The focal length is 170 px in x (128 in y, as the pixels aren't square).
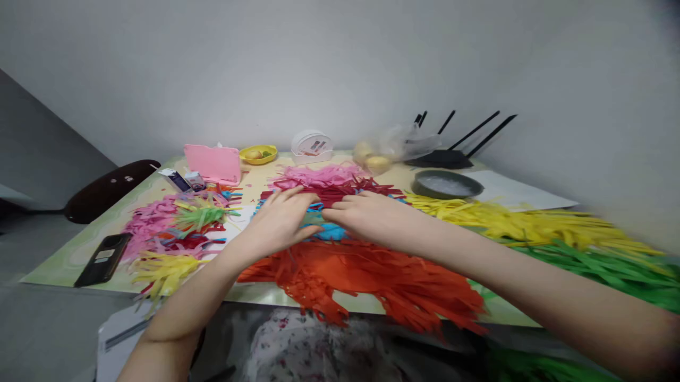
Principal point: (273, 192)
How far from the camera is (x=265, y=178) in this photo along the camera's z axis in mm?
705

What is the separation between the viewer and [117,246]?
0.474 m

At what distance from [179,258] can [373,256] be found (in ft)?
1.470

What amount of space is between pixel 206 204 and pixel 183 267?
245 millimetres

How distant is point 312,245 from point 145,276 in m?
0.410

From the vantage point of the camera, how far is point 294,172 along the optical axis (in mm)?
698

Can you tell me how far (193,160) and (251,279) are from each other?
616 millimetres

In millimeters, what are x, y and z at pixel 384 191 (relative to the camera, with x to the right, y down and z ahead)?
(377, -6, 574)

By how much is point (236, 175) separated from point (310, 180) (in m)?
0.289

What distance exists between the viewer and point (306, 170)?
708 millimetres

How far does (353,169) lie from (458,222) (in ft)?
1.210

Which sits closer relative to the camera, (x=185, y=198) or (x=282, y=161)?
(x=185, y=198)

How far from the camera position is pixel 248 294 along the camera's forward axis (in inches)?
14.50

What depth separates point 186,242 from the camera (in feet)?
1.454

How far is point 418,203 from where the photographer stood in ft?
1.701

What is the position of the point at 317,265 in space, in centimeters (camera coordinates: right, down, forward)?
(10.1, 21.9, 38.2)

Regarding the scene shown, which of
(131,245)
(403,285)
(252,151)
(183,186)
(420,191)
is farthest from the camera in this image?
(252,151)

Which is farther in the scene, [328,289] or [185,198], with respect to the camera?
[185,198]

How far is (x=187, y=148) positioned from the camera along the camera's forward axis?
67.2cm

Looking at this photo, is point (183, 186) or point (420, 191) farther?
point (183, 186)

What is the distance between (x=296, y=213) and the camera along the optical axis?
8.82 inches

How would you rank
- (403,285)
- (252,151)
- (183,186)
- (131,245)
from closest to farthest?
(403,285) → (131,245) → (183,186) → (252,151)

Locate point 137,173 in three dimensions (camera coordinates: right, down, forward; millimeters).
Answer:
(-712, -135, 889)
